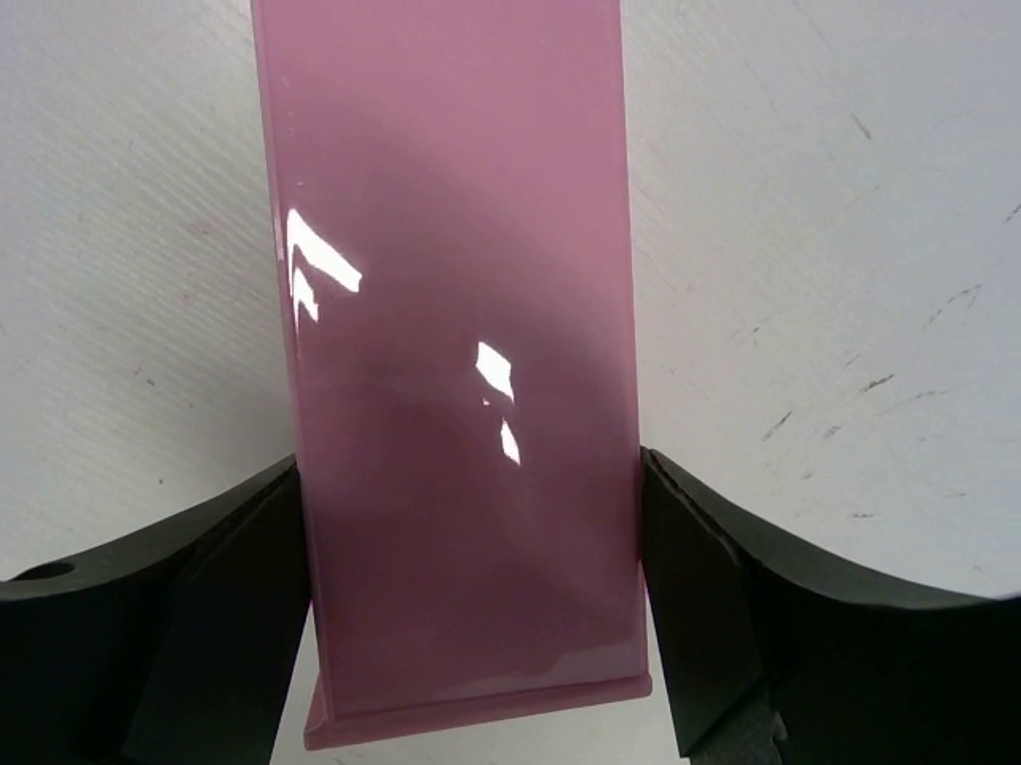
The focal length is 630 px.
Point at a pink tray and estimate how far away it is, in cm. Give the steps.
Pixel: (444, 134)
Endpoints: (293, 373), (633, 349)
Size in pixels = sqrt((633 - 293)**2 + (373 - 349)**2) = 341 px
Physical size ~ 6.8 cm
Distance from the camera = focal length * physical size / size in pixels = 630 * 6.8 / 341 = 12.6 cm
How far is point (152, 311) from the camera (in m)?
0.20
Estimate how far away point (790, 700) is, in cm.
6.8
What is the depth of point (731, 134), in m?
0.21
